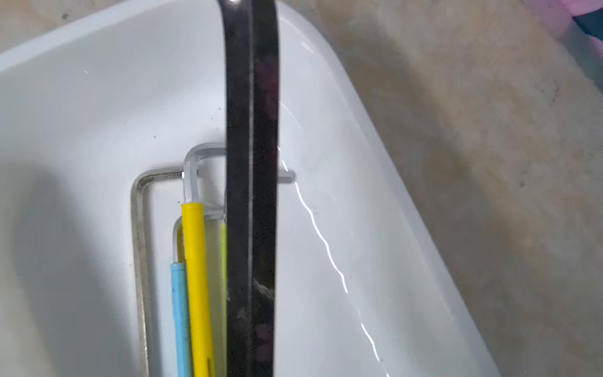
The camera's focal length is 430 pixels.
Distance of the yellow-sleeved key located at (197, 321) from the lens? The distance from the camera to the yellow-sleeved key located at (197, 321) is 6.7 inches.
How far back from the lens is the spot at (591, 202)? The camera is separated from the spot at (591, 202) by 9.8 inches.
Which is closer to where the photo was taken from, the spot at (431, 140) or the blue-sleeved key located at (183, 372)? Of the spot at (431, 140) and the blue-sleeved key located at (183, 372), the lower depth value goes to the blue-sleeved key located at (183, 372).
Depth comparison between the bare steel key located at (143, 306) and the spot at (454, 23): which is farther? Measured from the camera, the farther of the bare steel key located at (143, 306) and the spot at (454, 23) is the spot at (454, 23).
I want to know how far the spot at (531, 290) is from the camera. The distance from the camera to the spot at (531, 290) is 9.1 inches.
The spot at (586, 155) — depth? The camera sees the spot at (586, 155) at a depth of 10.0 inches.
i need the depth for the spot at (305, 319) The range from the camera to the spot at (305, 319) is 7.5 inches.
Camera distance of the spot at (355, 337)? In this image, the depth of the spot at (355, 337) is roughly 7.6 inches.
